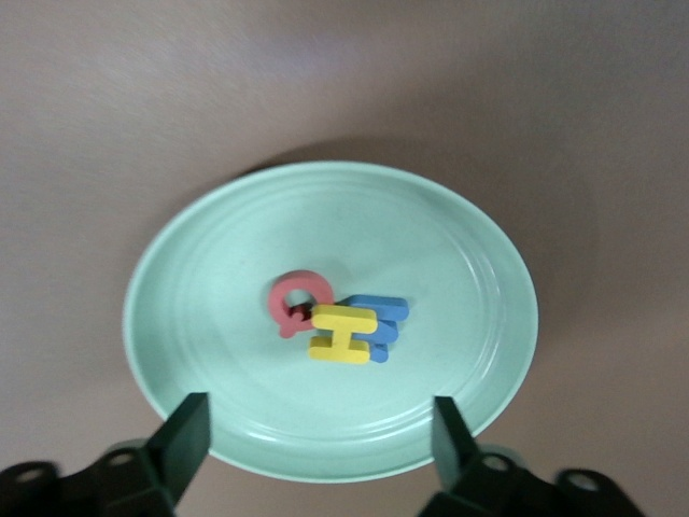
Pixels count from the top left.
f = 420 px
Judging by the image, how wide do you think the pale mint green round plate is in m? Answer in JSON.

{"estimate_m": 0.193}

Tell me the distance from the camera to the pale mint green round plate. (Unit: m) Answer in JSON.

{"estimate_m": 0.195}

